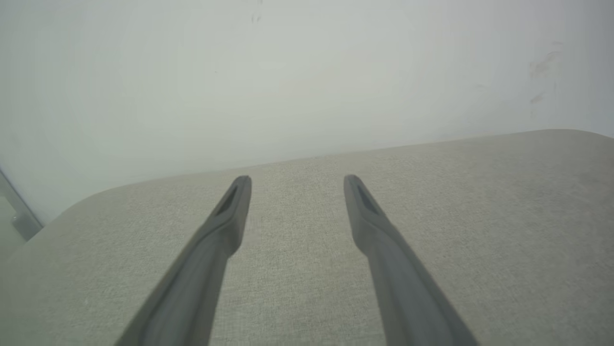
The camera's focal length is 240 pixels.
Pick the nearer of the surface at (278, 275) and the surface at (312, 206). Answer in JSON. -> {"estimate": "surface at (278, 275)"}
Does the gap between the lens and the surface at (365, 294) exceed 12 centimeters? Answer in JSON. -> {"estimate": true}
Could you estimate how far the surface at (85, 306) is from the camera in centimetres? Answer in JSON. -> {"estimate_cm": 21}
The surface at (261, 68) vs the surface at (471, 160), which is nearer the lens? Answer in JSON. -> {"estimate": "surface at (471, 160)"}
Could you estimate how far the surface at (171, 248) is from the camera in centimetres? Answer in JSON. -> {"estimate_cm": 26}
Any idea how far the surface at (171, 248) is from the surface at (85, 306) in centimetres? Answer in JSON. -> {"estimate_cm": 9}
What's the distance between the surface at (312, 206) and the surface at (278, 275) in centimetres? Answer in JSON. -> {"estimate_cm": 11}
